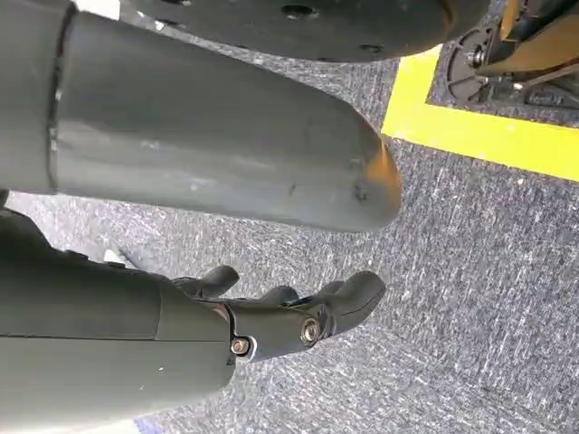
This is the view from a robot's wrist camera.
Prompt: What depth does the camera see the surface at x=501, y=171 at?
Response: 54.2 centimetres.

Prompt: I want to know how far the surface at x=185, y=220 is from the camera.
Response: 103.7 centimetres.

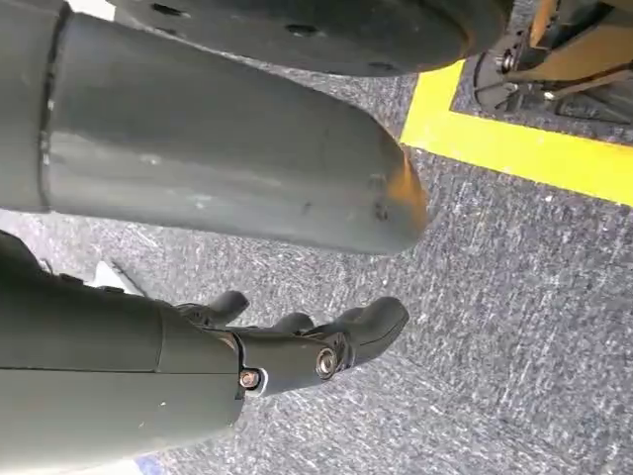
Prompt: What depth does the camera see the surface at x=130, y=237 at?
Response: 120.5 centimetres.

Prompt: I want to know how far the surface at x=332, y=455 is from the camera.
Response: 78.4 centimetres.

